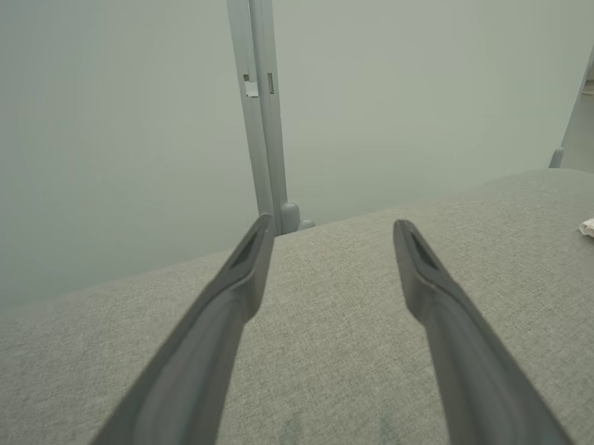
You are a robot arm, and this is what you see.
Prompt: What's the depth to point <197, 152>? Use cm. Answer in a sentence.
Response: The image puts point <197, 152> at a depth of 52.8 cm.

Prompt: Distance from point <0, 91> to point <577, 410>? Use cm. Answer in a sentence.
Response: The vector from point <577, 410> to point <0, 91> has a length of 65.7 cm.

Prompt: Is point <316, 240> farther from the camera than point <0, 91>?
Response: no

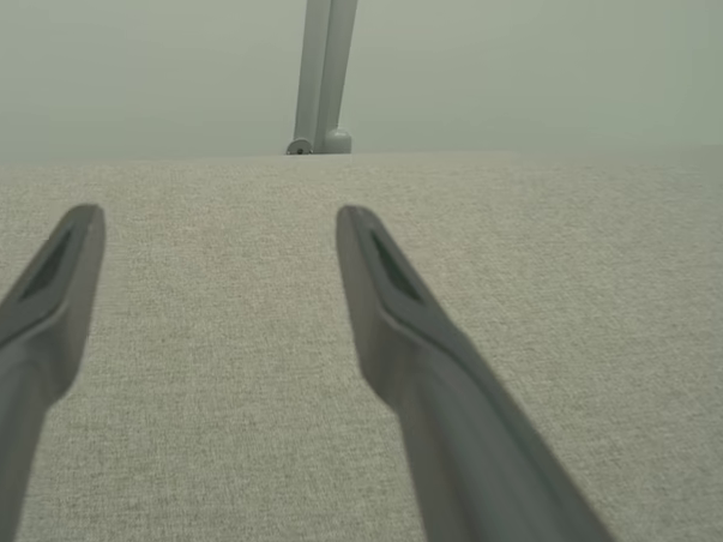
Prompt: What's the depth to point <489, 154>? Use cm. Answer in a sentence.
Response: The image puts point <489, 154> at a depth of 54.3 cm.

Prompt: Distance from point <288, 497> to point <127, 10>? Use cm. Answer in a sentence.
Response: The vector from point <127, 10> to point <288, 497> has a length of 59.5 cm.

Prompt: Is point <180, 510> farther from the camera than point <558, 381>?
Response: no

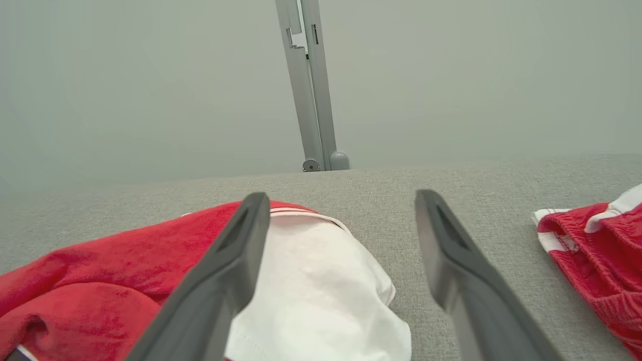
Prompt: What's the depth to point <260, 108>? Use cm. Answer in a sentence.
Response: The image puts point <260, 108> at a depth of 73.7 cm.

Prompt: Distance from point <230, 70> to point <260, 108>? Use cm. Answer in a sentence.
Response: The vector from point <260, 108> to point <230, 70> has a length of 9.1 cm.

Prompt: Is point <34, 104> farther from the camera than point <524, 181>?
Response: yes

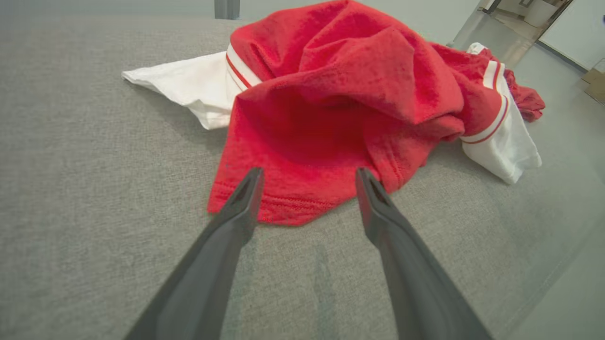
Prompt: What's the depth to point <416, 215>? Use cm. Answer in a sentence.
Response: The image puts point <416, 215> at a depth of 19.1 cm.

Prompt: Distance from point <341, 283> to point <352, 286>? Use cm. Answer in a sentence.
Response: The vector from point <352, 286> to point <341, 283> has a length of 0.8 cm.

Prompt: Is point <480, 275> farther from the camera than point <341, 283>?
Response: yes

